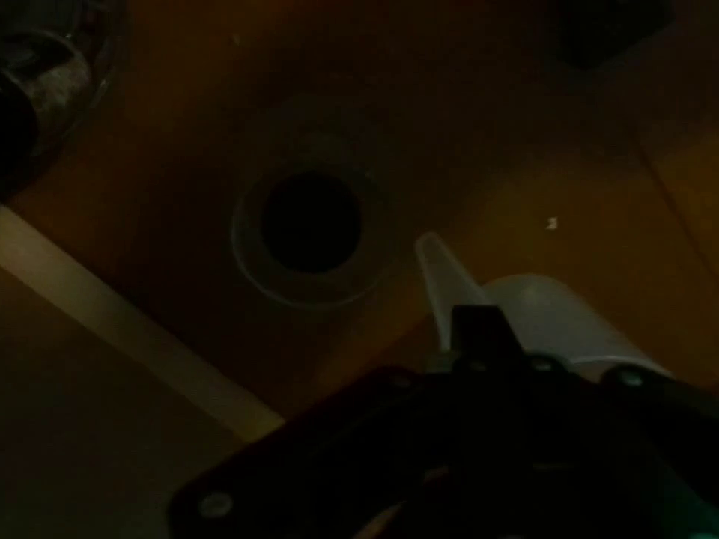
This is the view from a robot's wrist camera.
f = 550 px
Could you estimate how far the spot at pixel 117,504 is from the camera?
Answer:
27.4 centimetres
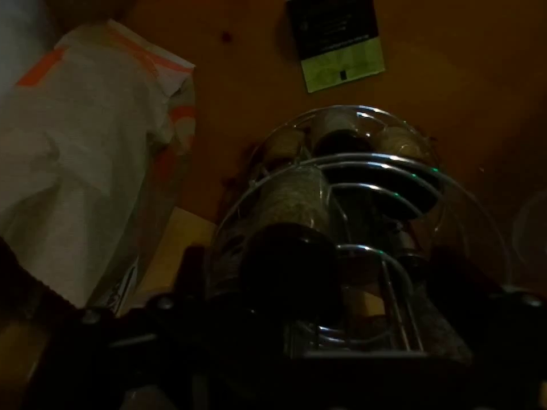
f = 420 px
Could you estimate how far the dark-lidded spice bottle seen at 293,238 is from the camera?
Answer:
17.9 centimetres
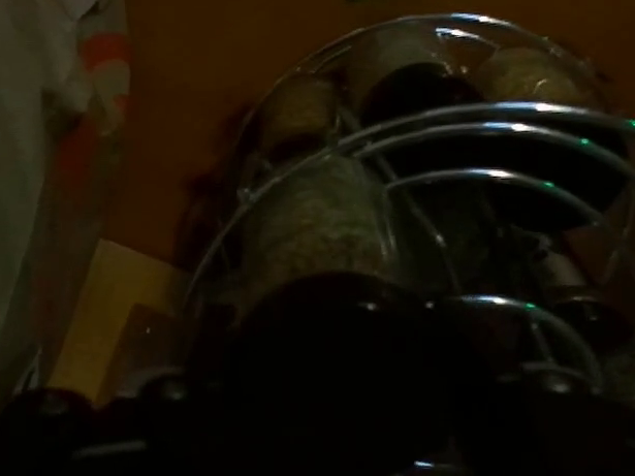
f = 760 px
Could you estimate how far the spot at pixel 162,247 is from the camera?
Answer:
40.3 centimetres
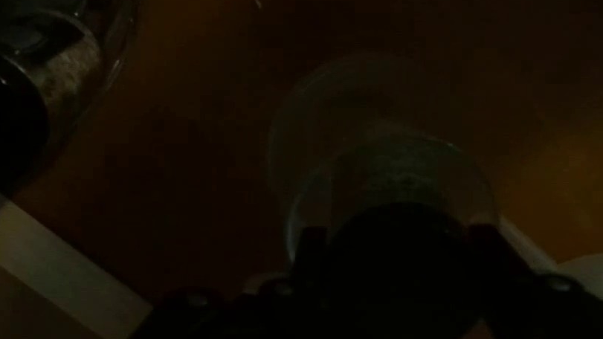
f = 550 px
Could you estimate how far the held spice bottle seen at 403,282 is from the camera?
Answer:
14.2 centimetres
